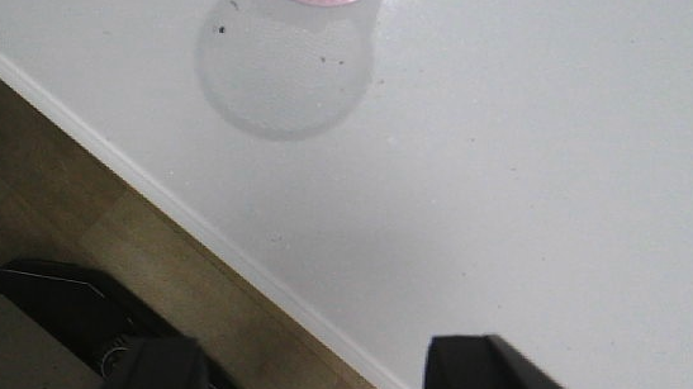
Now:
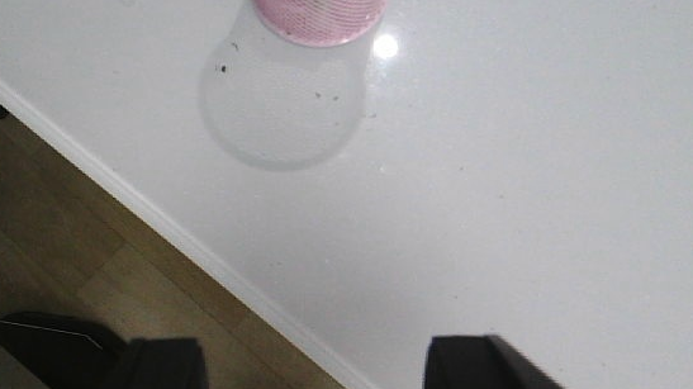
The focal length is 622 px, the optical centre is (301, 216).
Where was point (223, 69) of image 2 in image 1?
[222, 29]
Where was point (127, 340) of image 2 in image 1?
[128, 288]
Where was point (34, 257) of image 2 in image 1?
[34, 204]
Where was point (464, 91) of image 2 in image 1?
[477, 56]
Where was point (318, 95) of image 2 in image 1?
[323, 59]
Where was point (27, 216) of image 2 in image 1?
[25, 162]
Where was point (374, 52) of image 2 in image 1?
[382, 13]
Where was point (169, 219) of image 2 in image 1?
[166, 192]
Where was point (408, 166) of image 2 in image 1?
[416, 137]
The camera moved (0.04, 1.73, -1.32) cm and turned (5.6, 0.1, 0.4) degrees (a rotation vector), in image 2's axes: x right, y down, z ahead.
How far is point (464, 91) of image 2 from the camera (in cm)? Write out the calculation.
In image 1: (477, 56)
Lens distortion: small
Corrected for the turn = (477, 56) rotated by (-5.6, -0.1, -0.4) degrees = (471, 118)
Shift in y = 118 - 91 = 27 px
Pixels from centre = 118 - 216 = -98 px
Depth = (focal length * move down - pixels from centre * move ahead) / shift = (622 * 1.73 - (-98) * (-1.32)) / 27 = (1076.06 - 129.36) / 27 = 946.7 / 27 = 35.1 cm
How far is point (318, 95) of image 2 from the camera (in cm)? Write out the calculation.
In image 1: (323, 59)
Lens distortion: small
Corrected for the turn = (323, 59) rotated by (-5.6, -0.1, -0.4) degrees = (321, 122)
Shift in y = 122 - 95 = 27 px
Pixels from centre = 122 - 216 = -94 px
Depth = (focal length * move down - pixels from centre * move ahead) / shift = (622 * 1.73 - (-94) * (-1.32)) / 27 = (1076.06 - 124.08) / 27 = 951.98 / 27 = 35.3 cm
